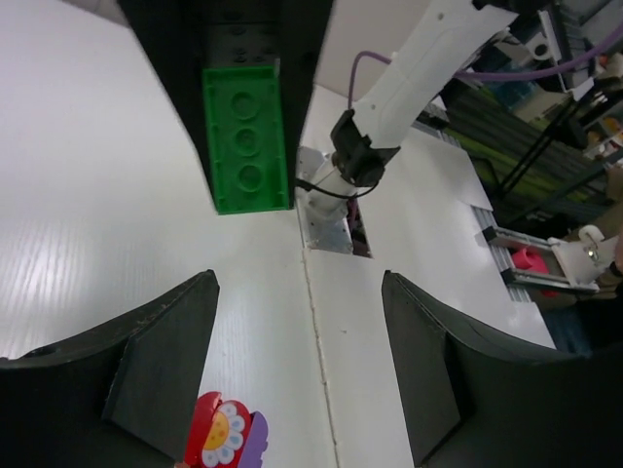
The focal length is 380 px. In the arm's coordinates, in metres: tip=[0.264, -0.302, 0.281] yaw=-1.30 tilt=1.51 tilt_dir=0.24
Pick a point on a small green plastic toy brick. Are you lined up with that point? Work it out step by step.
Small green plastic toy brick: pixel (240, 97)
Where the gripper would land if lowered straight down: (158, 413)
Error right in the image ≈ -0.038 m (measured in the arm's xy plane; from this camera angle, the point appears right of the landing spot)
Error up in the image ≈ 0.077 m
Image right, in the arm's axes = (cos(yaw), sin(yaw)) = (cos(-1.30), sin(-1.30)) = (0.267, -0.964)
Image up, in the arm's axes = (-sin(yaw), cos(yaw)) = (0.964, 0.267)
Move = error right × image right + error up × image up = -0.038 × (0.267, -0.964) + 0.077 × (0.964, 0.267) = (0.064, 0.057) m
Target = tip + move = (0.264, -0.302) + (0.064, 0.057) = (0.328, -0.245) m
Distance to move = √(0.064² + 0.057²) = 0.086 m
Lined up (within 0.02 m)? 0.086 ≥ 0.02, so no
